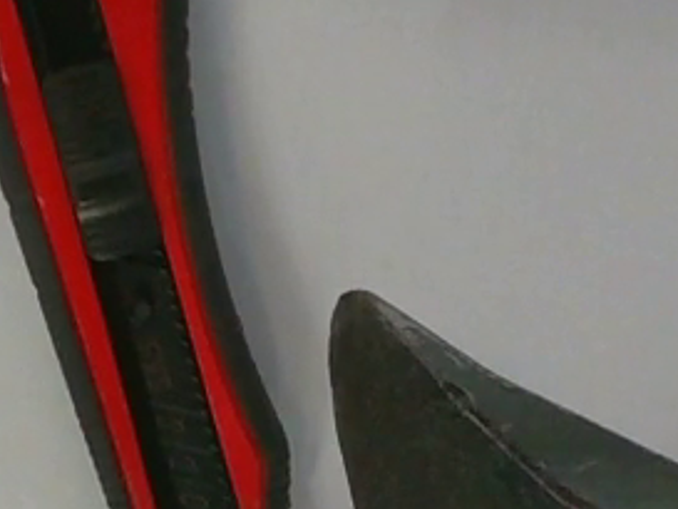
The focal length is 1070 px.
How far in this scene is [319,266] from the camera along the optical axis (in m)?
0.20

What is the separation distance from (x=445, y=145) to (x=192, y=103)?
46 mm

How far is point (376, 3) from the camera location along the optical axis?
7.55 inches

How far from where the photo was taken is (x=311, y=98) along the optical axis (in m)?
0.19

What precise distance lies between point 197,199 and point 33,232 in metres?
0.03

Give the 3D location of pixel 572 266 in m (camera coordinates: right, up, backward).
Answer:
(0.040, -0.002, -0.207)

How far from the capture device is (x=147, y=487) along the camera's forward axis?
0.18m

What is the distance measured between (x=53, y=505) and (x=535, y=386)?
9.2cm

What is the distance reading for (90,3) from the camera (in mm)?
170

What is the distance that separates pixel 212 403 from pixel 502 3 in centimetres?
8.7

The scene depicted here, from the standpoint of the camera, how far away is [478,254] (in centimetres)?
20.3

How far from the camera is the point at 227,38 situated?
0.19 metres

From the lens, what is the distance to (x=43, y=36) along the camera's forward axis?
16.9 centimetres

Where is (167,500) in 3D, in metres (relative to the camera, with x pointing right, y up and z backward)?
(-0.030, -0.043, -0.186)

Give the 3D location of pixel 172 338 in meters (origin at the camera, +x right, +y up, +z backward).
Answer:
(-0.028, -0.014, -0.179)

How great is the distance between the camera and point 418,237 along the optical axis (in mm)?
201
